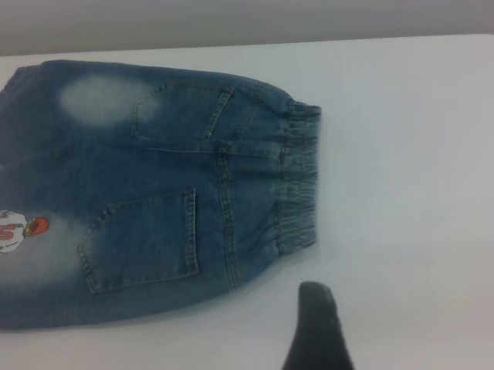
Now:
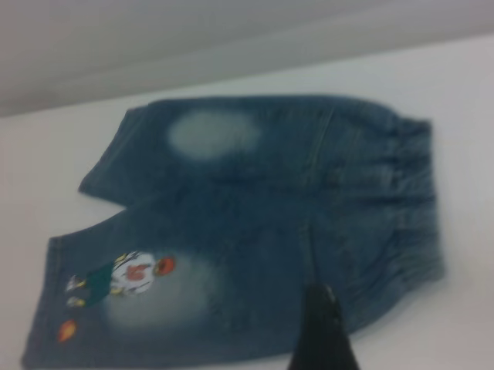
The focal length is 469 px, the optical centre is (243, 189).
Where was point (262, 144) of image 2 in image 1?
[158, 114]
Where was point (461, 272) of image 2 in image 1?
[331, 241]
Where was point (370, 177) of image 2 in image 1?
[260, 152]
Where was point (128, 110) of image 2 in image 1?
[19, 68]
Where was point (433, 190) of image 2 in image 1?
[315, 168]
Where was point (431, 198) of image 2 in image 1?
[312, 174]
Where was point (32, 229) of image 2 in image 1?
out of view
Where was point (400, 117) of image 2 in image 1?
[294, 101]
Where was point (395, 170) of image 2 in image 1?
[283, 148]
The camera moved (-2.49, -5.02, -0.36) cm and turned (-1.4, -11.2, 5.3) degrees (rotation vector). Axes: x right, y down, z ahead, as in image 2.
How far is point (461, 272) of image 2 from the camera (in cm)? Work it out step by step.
In image 1: (331, 241)
Lens distortion: small
Without the rotation = (331, 241) rotated by (1.4, 11.2, -5.3) degrees = (435, 219)
Shift in y = 219 − 272 = -53 px
Pixels from centre = 219 − 189 = 30 px
Depth = (focal length × move down − pixels from centre × move ahead) ÷ shift = (469 × (-5.02) − 30 × (-0.36)) ÷ (-53) = (-2354.38 − (-10.8)) ÷ (-53) = -2343.58 ÷ (-53) = 44.2 cm
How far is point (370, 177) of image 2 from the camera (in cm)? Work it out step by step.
In image 1: (260, 152)
Lens distortion: small
Without the rotation = (260, 152) rotated by (1.4, 11.2, -5.3) degrees = (349, 134)
Shift in y = 134 − 177 = -43 px
Pixels from centre = 134 − 189 = -55 px
Depth = (focal length × move down − pixels from centre × move ahead) ÷ shift = (469 × (-5.02) − (-55) × (-0.36)) ÷ (-43) = (-2354.38 − 19.8) ÷ (-43) = -2374.18 ÷ (-43) = 55.2 cm
